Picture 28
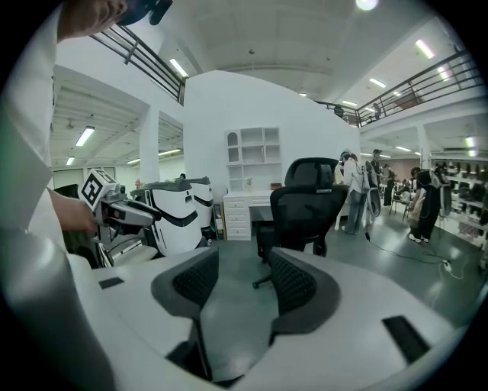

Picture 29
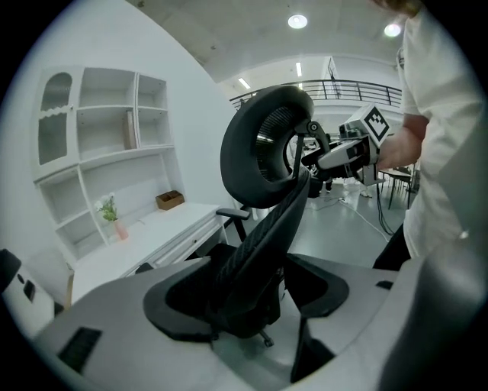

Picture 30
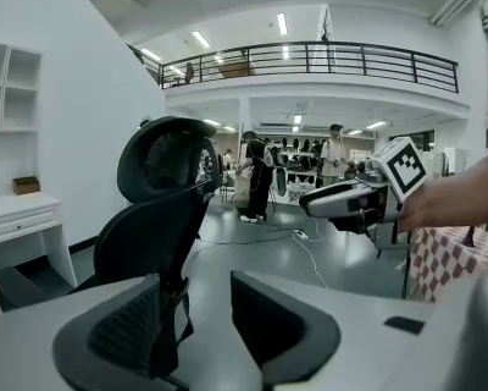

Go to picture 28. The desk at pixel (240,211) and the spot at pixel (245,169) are 0.79 m apart.
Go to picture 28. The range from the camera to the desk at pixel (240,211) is 1.74 m.
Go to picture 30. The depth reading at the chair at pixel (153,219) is 0.28 m.
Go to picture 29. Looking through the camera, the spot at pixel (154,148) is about 0.69 m away.
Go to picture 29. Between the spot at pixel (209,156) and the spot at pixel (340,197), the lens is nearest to the spot at pixel (209,156).
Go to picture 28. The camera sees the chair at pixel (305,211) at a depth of 0.59 m.
